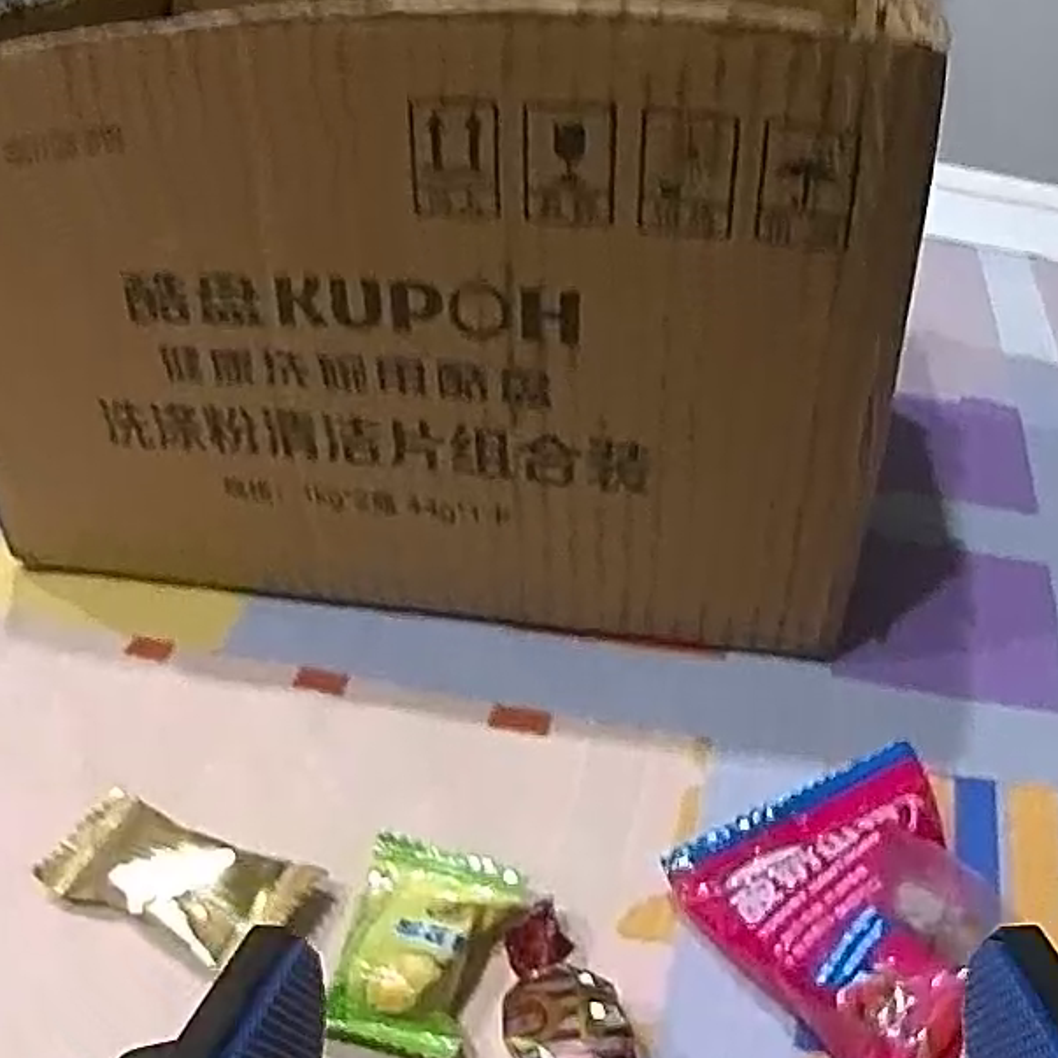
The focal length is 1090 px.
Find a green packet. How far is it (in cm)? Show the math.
Position in the image: (420, 946)
Endpoints: (343, 924), (482, 973)
Size in the image = sqrt((482 - 343)^2 + (973 - 924)^2) = 147 px
True size: about 2.7 cm
Depth = focal length * true size / size in the image = 1090 * 2.7 / 147 = 20.0 cm
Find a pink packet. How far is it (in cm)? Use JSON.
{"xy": [850, 929], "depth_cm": 18.1}
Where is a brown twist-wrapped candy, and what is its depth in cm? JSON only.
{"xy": [581, 1043], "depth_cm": 17.0}
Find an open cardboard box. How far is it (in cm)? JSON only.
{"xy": [437, 350], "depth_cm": 21.1}
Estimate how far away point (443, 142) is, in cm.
18.0
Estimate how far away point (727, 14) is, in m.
0.16
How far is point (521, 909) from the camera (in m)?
0.20
